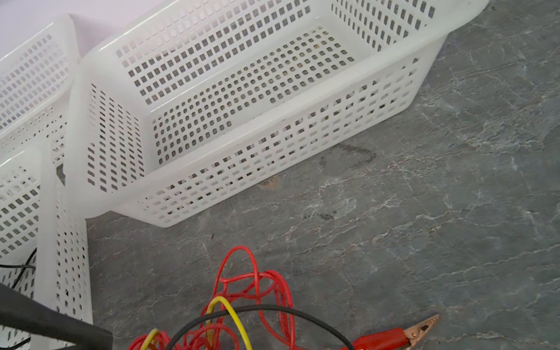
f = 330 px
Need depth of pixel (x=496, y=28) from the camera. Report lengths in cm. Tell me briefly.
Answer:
Pixel (x=496, y=28) lies at roughly 37.4 centimetres from the camera.
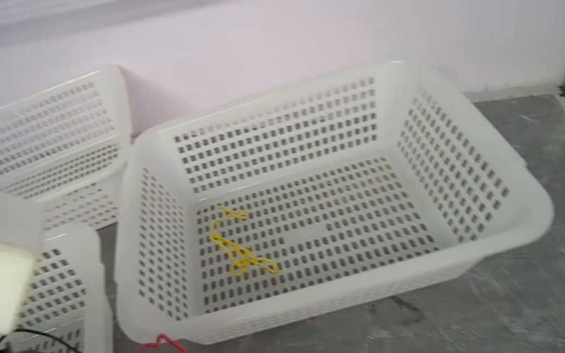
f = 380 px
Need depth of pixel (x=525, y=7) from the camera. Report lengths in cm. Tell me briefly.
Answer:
Pixel (x=525, y=7) lies at roughly 52.2 centimetres from the camera.
